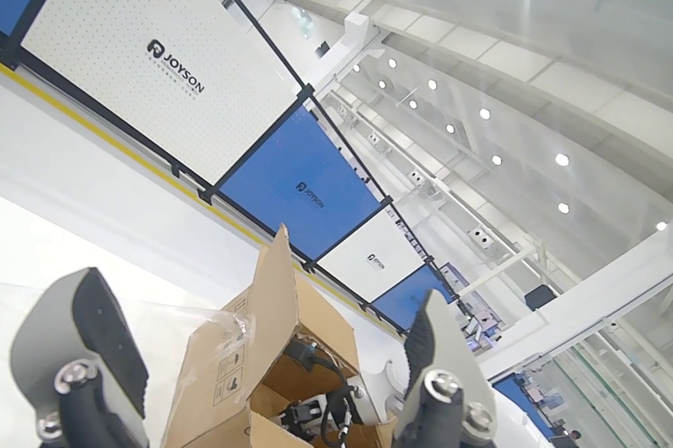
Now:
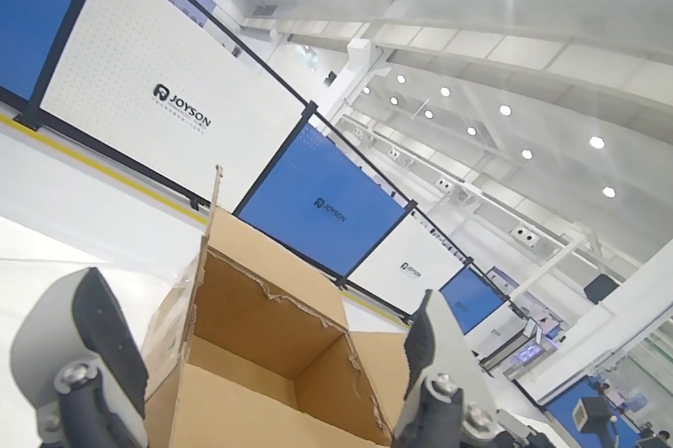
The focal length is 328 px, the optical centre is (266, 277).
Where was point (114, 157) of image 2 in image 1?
[96, 110]
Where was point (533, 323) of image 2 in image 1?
[475, 322]
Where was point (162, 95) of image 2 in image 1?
[156, 52]
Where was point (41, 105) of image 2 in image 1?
[23, 42]
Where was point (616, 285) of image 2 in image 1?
[554, 296]
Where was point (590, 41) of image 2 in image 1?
[576, 61]
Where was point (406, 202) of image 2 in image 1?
[381, 194]
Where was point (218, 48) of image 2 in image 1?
[222, 12]
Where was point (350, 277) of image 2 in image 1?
[319, 261]
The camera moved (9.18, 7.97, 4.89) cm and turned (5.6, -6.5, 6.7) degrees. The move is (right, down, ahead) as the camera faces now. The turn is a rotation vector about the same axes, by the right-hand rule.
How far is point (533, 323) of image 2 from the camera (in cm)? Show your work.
Same point in image 1: (475, 322)
Lens distortion: too large to triangulate
Depth ~ 511.3 cm
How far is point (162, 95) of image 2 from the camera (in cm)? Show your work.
Same point in image 1: (156, 52)
Lens distortion: too large to triangulate
Depth ~ 206.7 cm
